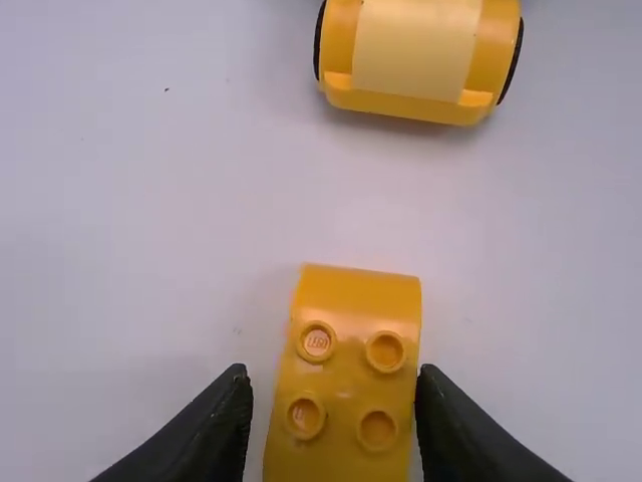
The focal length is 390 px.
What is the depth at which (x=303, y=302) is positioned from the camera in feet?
0.313

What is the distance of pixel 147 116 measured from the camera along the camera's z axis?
0.144 meters

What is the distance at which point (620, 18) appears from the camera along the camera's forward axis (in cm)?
14.8

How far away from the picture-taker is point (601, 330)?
11.0 cm

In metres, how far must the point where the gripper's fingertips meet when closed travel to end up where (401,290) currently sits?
0.029

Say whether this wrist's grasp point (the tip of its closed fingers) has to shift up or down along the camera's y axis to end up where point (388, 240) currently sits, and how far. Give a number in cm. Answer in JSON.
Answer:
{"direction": "up", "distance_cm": 3.6}

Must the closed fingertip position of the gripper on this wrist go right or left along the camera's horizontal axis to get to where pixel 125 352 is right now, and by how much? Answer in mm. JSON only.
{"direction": "left", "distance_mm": 61}

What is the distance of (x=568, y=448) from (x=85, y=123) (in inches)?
7.36

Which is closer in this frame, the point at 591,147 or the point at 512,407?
the point at 512,407

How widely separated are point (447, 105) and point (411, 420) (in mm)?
87

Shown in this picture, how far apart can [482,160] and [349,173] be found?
4.4 cm

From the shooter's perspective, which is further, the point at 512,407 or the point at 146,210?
the point at 146,210

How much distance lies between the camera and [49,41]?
0.522 ft

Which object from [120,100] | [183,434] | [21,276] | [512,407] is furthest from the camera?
[120,100]

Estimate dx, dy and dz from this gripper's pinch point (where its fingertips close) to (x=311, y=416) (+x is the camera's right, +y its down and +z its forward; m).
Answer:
(-0.005, 0.004, -0.008)

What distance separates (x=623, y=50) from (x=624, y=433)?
13.1cm

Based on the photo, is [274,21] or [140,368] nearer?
[140,368]

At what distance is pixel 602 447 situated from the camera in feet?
0.330

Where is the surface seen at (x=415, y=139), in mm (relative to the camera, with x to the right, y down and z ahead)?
(30, -36, 135)

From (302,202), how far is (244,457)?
75 mm

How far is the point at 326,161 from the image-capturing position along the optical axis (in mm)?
133

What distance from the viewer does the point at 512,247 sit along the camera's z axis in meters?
0.120

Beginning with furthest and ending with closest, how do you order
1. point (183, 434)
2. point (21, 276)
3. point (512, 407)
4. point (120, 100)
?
point (120, 100) → point (21, 276) → point (512, 407) → point (183, 434)

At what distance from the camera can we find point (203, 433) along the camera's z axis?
63mm

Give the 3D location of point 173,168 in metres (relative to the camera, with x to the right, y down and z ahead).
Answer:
(-0.054, -0.027, 0.136)

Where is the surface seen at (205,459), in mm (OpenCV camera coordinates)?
(-20, 35, 64)

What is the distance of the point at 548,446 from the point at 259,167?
0.387 feet
